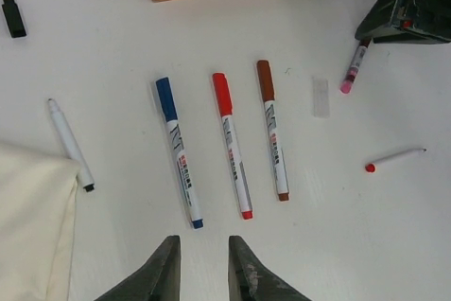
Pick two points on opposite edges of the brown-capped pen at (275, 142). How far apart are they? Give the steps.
Actual size ≈ 13.9 cm
Edges: (263, 61), (284, 200)
Size in pixels = √((284 − 263)² + (200 − 61)²) = 141 px
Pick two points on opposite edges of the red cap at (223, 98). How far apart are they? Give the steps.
Actual size ≈ 4.0 cm
Edges: (218, 73), (227, 115)
Size in pixels = √((227 − 218)² + (115 − 73)²) = 43 px
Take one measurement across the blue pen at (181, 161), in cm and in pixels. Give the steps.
Actual size ≈ 13.8 cm
Edges: (161, 78), (197, 228)
Size in pixels = √((197 − 161)² + (228 − 78)²) = 154 px
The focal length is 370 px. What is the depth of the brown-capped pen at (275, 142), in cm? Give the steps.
Distance from the camera = focal length × actual size / size in pixels = 370 × 13.9 / 141 = 36.5 cm
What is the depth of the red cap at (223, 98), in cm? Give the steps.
Distance from the camera = focal length × actual size / size in pixels = 370 × 4.0 / 43 = 34.4 cm
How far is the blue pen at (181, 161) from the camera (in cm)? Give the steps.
Distance from the camera = focal length × actual size / size in pixels = 370 × 13.8 / 154 = 33.2 cm
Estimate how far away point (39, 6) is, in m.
0.315
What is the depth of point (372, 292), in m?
0.385
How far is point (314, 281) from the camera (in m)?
0.366
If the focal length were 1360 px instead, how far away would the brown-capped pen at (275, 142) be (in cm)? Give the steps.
Distance from the camera = focal length × actual size / size in pixels = 1360 × 13.9 / 141 = 134.1 cm
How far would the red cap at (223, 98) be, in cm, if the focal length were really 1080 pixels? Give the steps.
Distance from the camera = focal length × actual size / size in pixels = 1080 × 4.0 / 43 = 100.5 cm
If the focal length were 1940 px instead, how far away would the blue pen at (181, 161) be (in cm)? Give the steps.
Distance from the camera = focal length × actual size / size in pixels = 1940 × 13.8 / 154 = 173.8 cm
